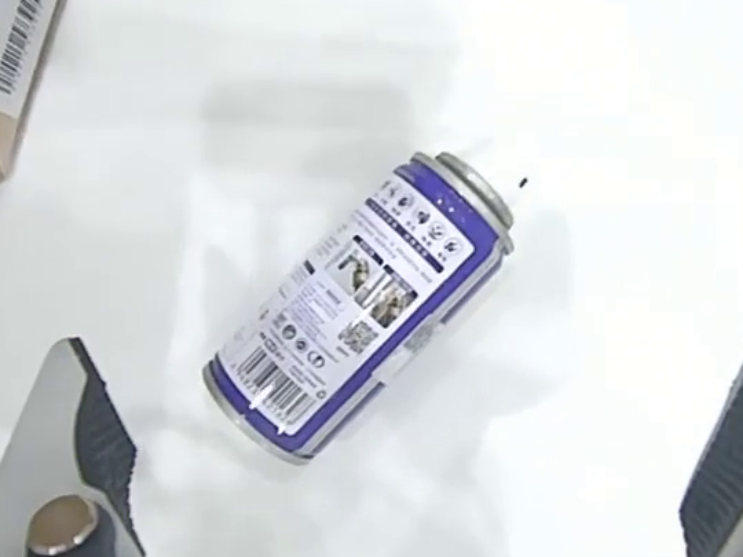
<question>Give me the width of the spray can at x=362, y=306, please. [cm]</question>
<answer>about 4.1 cm</answer>
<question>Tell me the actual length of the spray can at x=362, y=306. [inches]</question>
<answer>about 3.8 in</answer>
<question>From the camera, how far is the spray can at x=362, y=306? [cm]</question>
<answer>about 18.6 cm</answer>
